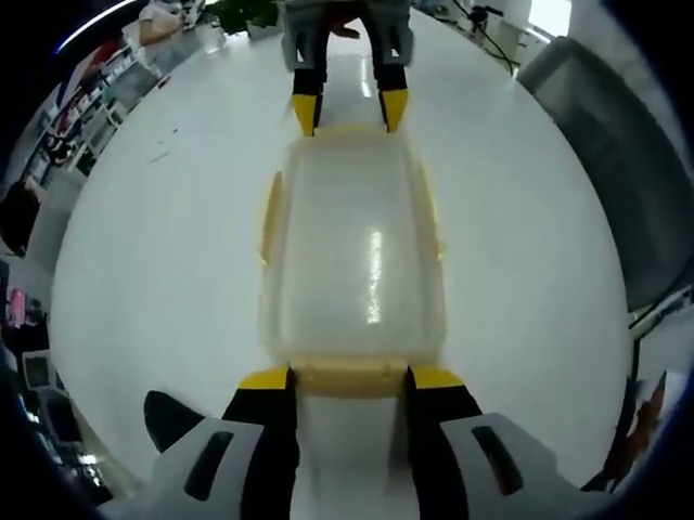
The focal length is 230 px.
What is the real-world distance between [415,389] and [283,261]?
0.111 metres

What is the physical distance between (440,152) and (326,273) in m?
0.142

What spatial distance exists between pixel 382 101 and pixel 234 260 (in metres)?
0.171

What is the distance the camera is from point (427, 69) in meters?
0.236

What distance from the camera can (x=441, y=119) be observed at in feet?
0.624

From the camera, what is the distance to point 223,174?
0.602 feet

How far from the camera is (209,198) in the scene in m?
0.175

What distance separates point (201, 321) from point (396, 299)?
0.139 m

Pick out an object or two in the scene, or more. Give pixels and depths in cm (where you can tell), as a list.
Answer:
- white table (152, 248)
- yellow end latch (349, 375): 11.2 cm
- clear plastic container (352, 255)

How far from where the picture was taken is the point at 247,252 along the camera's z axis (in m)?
0.153

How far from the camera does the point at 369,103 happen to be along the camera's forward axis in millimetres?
204

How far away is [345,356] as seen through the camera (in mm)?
126

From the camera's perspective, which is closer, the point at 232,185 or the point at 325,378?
the point at 325,378

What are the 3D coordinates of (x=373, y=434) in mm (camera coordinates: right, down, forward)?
(13, 104, 109)

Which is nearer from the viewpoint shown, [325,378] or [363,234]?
[325,378]

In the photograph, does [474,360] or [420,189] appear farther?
[420,189]

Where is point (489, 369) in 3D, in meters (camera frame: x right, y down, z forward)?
(0.087, 0.069, 0.115)

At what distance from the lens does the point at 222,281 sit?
148 millimetres
